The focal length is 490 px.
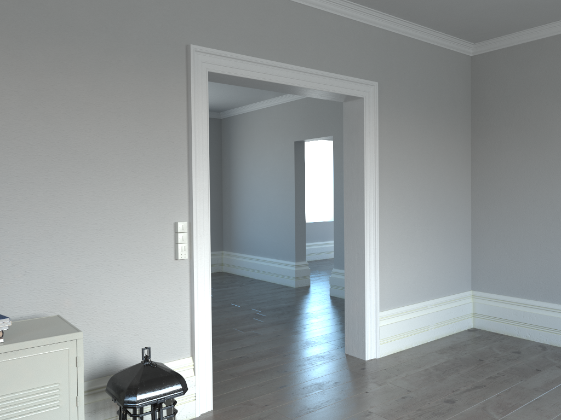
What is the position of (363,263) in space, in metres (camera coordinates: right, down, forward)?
(0.65, 0.45, 3.83)

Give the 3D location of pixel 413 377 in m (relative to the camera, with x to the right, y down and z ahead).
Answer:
(0.95, 1.22, 3.48)

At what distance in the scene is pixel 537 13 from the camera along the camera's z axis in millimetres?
3857

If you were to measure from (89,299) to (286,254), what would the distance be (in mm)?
4681

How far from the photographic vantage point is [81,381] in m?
2.01

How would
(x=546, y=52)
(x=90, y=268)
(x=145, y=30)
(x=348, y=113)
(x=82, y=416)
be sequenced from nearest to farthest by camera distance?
1. (x=82, y=416)
2. (x=90, y=268)
3. (x=145, y=30)
4. (x=348, y=113)
5. (x=546, y=52)

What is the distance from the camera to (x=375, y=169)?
3.84 metres

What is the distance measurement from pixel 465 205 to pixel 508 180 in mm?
453

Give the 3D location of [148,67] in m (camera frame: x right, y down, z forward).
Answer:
(-0.74, -0.78, 2.72)

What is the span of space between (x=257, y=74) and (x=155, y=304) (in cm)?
157

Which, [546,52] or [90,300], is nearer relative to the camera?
[90,300]

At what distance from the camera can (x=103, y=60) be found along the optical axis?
2560mm

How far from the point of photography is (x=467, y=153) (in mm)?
4716

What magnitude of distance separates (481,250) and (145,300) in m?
3.35

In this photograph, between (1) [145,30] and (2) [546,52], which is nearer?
(1) [145,30]

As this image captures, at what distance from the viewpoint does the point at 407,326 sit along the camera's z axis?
13.5 feet

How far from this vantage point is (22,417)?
1868 mm

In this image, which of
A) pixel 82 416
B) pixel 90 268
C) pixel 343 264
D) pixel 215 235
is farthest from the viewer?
pixel 215 235

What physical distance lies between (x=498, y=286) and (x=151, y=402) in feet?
11.7

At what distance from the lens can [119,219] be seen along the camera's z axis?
262 centimetres

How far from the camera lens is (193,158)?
2.85m

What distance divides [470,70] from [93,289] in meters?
4.00

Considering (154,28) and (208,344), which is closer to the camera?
(154,28)
